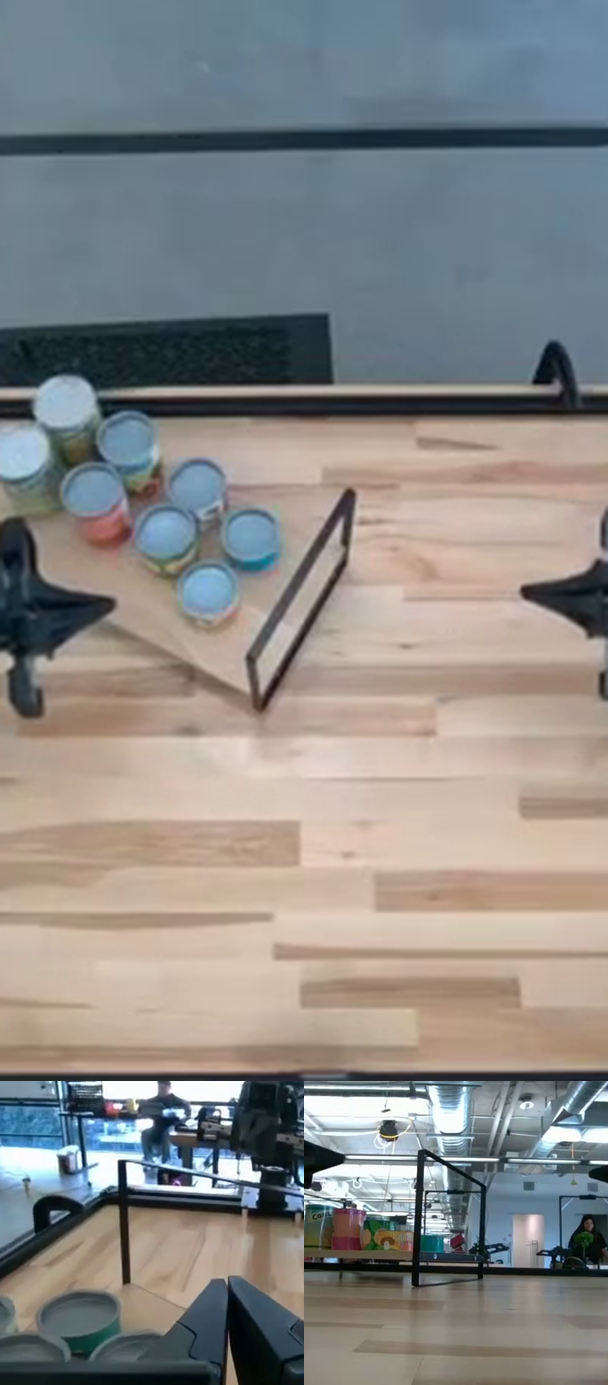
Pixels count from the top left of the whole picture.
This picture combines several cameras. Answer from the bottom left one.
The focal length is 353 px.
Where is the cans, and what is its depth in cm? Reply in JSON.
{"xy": [76, 1316], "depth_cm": 28.2}
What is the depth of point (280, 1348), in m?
0.063
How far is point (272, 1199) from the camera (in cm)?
74.7
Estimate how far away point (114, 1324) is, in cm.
27.1
